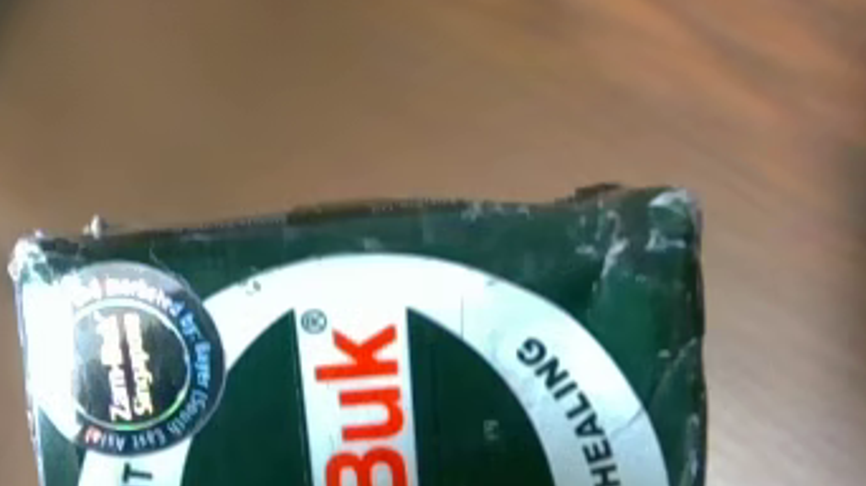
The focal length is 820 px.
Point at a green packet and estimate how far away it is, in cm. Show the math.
Pixel: (370, 393)
Edges: (39, 460), (702, 460)
Size in pixels = 702 - 39 = 663 px
Physical size: about 5.8 cm
Distance from the camera = focal length * physical size / size in pixels = 820 * 5.8 / 663 = 7.2 cm
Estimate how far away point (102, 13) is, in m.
0.346
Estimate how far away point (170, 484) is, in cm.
7.2
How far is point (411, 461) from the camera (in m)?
0.071
